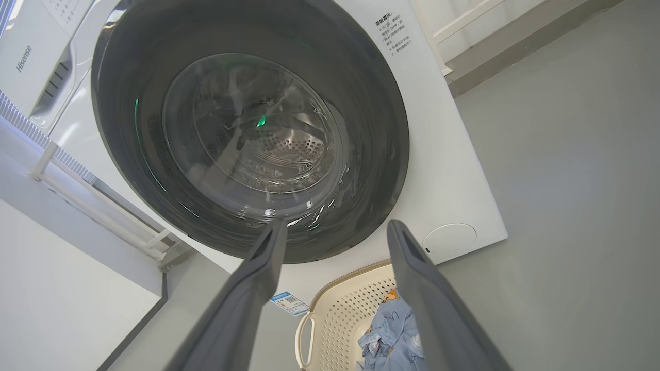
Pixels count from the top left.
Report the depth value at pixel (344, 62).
284 millimetres
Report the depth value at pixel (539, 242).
462 millimetres
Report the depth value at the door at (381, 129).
326 millimetres
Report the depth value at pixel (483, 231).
476 millimetres
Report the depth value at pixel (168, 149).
411 millimetres
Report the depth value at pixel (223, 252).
499 millimetres
